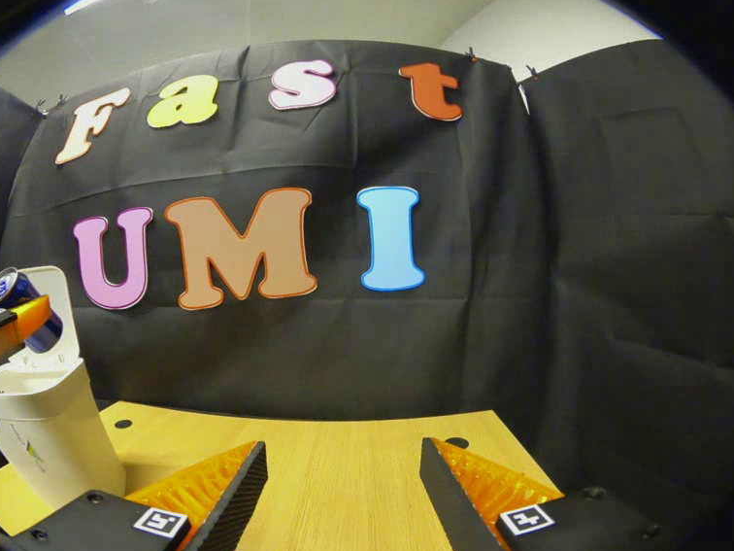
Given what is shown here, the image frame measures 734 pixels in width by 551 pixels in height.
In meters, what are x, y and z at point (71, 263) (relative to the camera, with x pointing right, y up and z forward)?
(-0.893, 0.101, 0.671)

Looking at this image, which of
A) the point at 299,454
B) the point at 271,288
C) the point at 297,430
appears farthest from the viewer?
the point at 271,288

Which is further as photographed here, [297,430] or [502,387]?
[502,387]

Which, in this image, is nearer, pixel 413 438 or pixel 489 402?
pixel 413 438

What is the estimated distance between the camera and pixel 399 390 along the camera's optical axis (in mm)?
776

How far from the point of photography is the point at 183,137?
0.734 meters

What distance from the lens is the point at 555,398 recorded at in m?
0.745

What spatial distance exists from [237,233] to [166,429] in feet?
1.949

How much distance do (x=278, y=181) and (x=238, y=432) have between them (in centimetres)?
70.4

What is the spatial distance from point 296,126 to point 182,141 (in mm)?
331

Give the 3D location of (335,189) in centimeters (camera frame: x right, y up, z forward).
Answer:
(-7.2, 24.2, 76.6)

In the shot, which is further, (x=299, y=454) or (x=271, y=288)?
(x=271, y=288)

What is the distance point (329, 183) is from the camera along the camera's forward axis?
0.764m

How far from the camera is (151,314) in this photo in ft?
2.368

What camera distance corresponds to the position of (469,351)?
789 millimetres

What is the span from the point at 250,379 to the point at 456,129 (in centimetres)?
95.4

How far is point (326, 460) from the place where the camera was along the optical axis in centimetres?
52.7

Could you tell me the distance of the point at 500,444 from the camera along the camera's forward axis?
556mm

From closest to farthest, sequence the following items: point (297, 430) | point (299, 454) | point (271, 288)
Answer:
point (299, 454), point (297, 430), point (271, 288)

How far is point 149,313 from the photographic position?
72.1 centimetres

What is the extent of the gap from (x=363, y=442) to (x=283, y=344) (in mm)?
334

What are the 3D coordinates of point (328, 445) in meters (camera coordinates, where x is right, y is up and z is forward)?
(-0.076, -0.405, 0.588)

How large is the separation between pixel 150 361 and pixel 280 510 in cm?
62.4
